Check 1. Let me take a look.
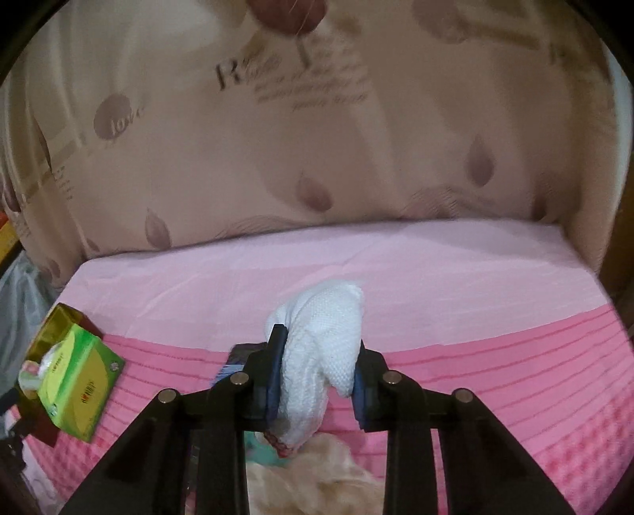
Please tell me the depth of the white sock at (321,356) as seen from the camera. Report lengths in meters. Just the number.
0.094
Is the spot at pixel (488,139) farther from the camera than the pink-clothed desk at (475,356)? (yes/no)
Yes.
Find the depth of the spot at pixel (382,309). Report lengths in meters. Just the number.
0.246
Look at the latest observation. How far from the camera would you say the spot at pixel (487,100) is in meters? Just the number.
0.216
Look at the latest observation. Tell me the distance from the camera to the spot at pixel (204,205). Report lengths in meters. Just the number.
0.346
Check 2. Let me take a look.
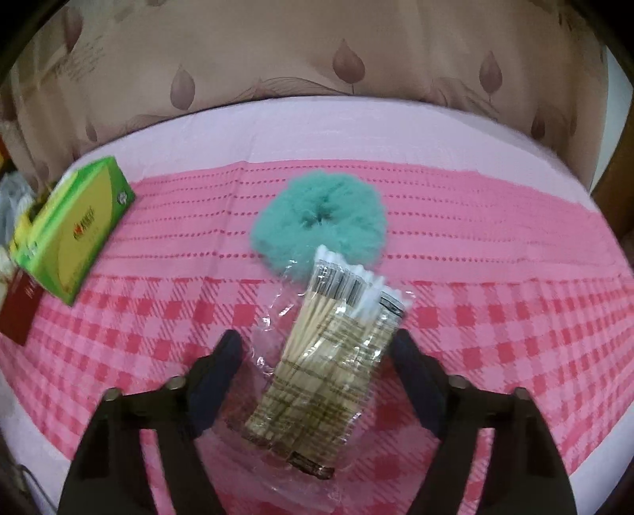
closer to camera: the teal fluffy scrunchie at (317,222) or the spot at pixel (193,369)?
spot at pixel (193,369)
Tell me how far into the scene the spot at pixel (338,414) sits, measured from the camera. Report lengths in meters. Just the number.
0.087
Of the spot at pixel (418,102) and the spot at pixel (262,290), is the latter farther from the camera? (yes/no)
No.
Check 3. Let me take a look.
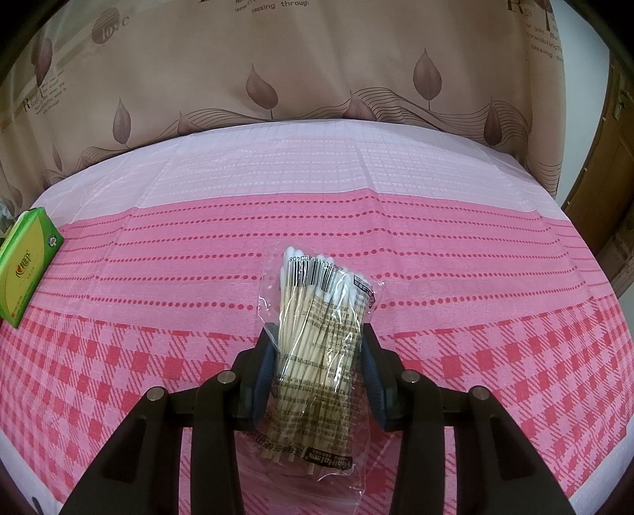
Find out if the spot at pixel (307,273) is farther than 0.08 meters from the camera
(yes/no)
Yes.
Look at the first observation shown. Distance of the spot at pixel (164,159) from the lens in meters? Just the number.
0.298
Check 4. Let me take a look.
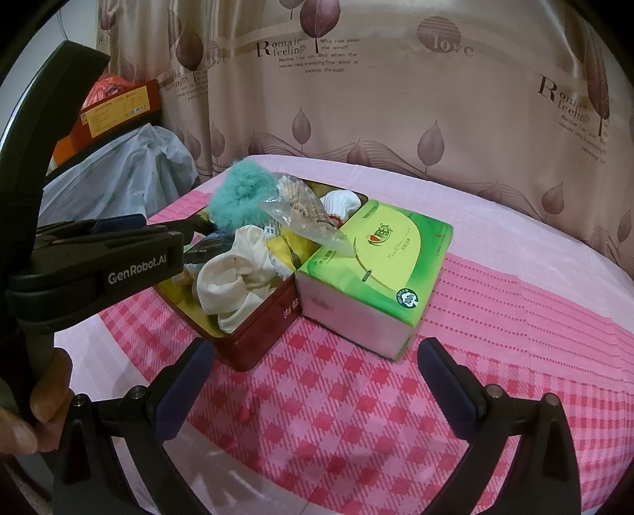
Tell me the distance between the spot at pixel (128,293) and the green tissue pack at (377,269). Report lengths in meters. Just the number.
0.150
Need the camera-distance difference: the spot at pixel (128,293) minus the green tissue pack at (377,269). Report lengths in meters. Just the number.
-0.099
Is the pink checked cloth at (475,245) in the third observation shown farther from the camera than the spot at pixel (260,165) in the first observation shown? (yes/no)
No.
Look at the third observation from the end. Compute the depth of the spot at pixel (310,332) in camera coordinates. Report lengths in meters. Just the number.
0.101
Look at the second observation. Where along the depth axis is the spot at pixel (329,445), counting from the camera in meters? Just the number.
0.082
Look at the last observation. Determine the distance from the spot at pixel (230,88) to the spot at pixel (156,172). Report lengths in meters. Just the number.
0.402
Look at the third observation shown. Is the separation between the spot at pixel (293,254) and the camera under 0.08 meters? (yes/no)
No.
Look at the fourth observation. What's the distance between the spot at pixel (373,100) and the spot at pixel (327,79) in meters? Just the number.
0.106
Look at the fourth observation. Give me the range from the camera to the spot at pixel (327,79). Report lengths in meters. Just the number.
0.374
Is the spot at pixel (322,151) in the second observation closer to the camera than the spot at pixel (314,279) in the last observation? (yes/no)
No.
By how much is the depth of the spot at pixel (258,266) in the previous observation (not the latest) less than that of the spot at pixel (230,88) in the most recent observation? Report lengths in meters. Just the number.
0.275
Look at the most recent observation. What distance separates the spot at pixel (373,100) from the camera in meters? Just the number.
0.362
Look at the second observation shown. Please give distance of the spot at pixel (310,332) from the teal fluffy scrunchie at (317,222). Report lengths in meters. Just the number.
0.070
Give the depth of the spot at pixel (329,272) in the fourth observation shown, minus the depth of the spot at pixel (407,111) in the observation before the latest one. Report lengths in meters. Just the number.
-0.152
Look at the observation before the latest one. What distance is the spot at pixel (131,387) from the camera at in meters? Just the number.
0.100
